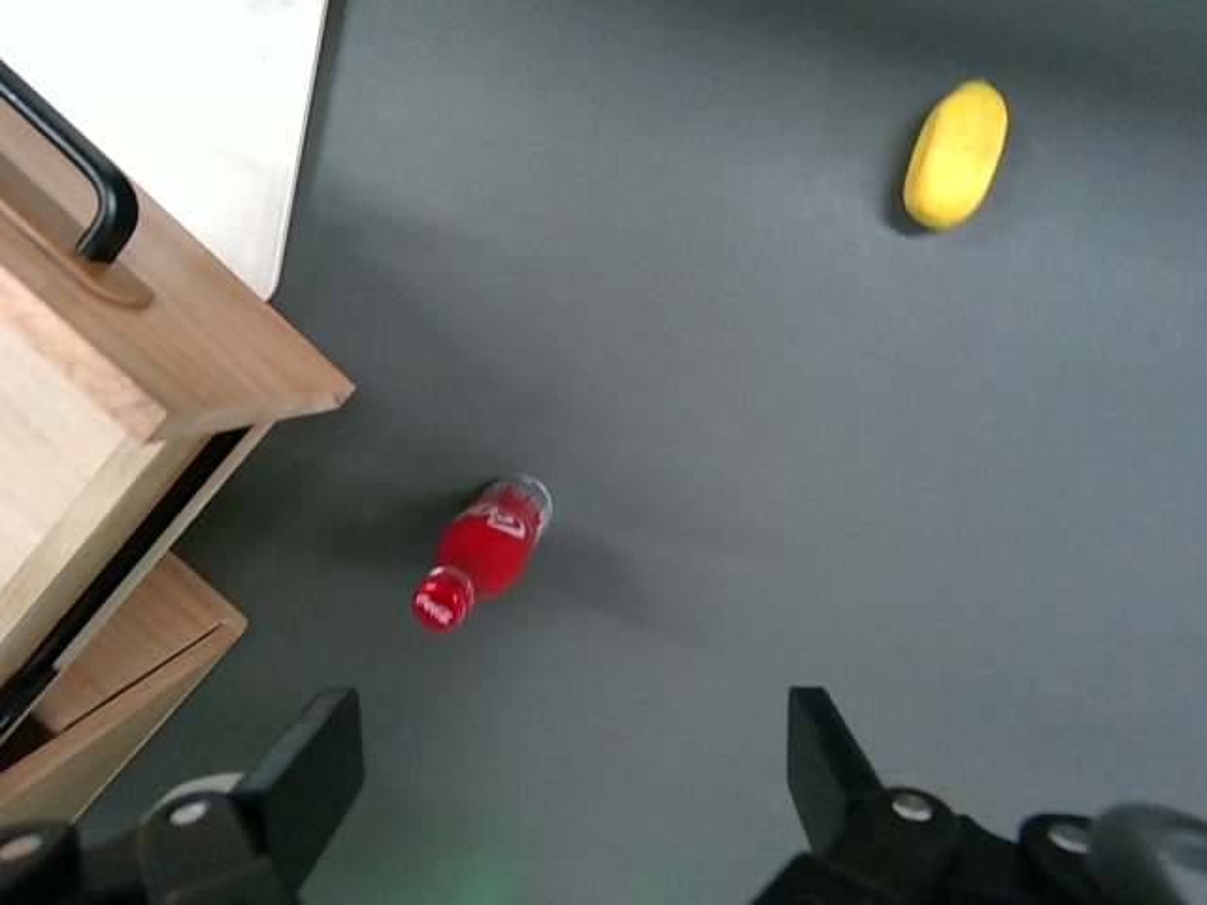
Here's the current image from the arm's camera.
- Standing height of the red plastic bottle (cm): 19.2
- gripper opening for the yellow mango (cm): 4.9
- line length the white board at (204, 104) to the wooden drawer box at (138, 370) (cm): 37.1
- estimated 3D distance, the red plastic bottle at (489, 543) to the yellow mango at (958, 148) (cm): 37.0
